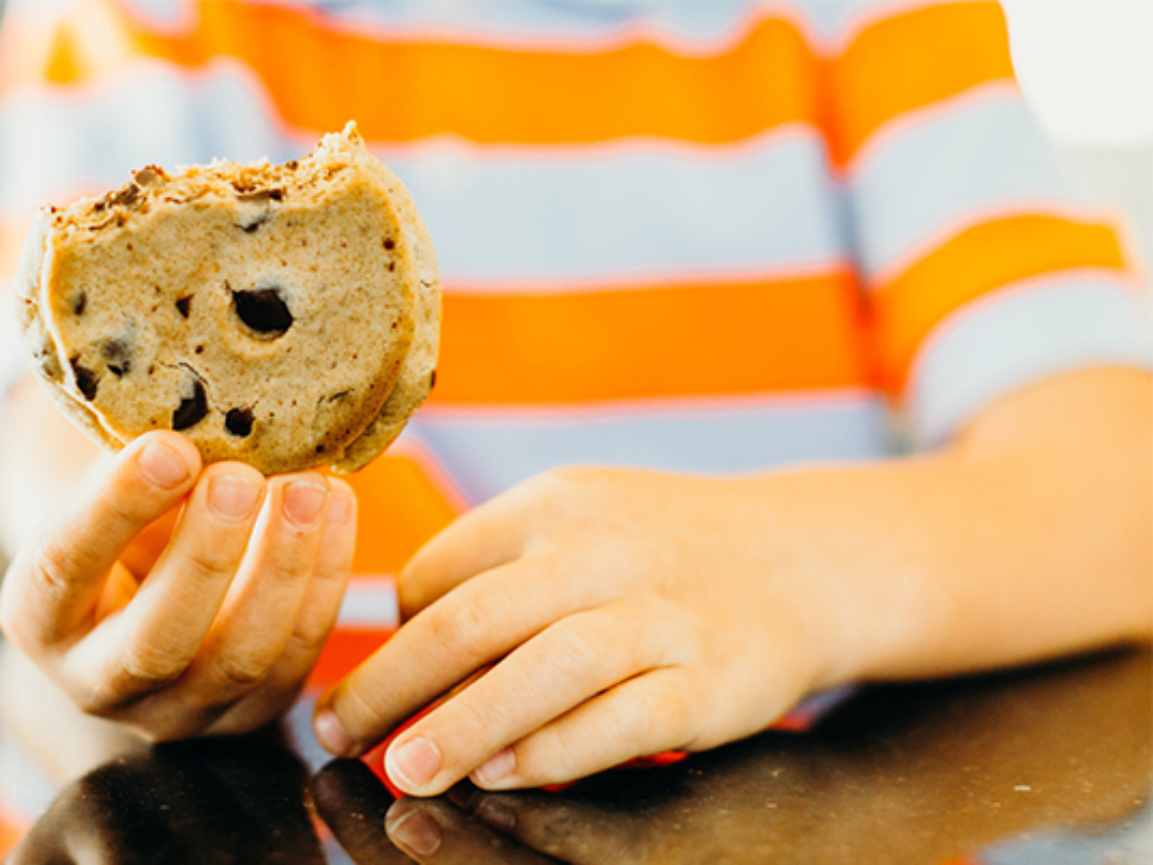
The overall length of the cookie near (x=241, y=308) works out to 8.8 cm.
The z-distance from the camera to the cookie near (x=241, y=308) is 30.1 cm.
